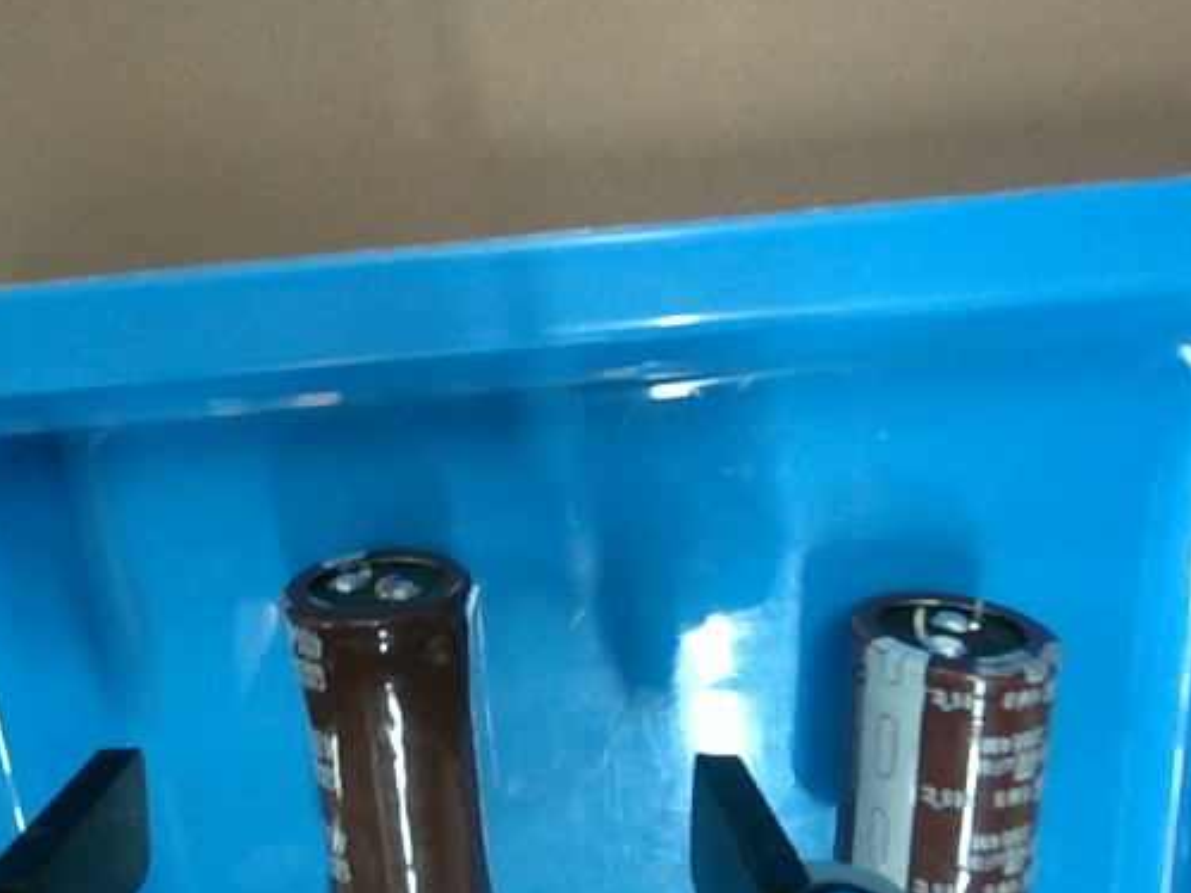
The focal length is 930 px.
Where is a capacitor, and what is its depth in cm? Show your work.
Pixel: (383, 621)
Edge pixels: (315, 764), (474, 755)
Apparent span = √((474 − 315)² + (764 − 755)²) = 159 px
Real span ≈ 2.4 cm
Distance from the camera = focal length × real span / apparent span = 930 × 2.4 / 159 = 14.0 cm
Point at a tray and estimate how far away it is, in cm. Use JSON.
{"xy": [10, 521], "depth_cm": 15.8}
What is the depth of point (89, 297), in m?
0.12
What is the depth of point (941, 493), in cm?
15.3
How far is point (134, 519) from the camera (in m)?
0.16
